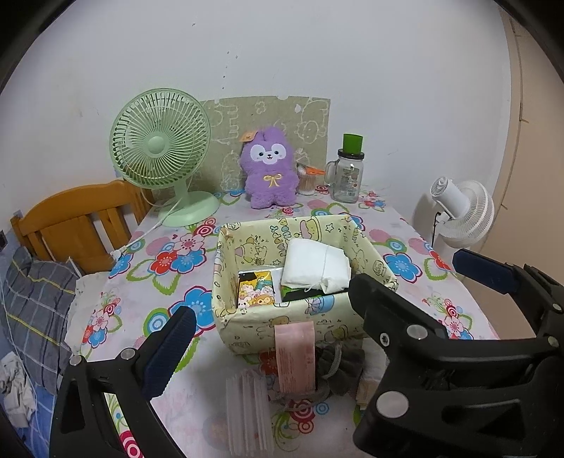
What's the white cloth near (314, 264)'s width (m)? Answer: 0.089 meters
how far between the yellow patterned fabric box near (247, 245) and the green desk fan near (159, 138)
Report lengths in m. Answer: 0.261 meters
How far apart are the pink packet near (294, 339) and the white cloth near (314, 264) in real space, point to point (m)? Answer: 0.110 meters
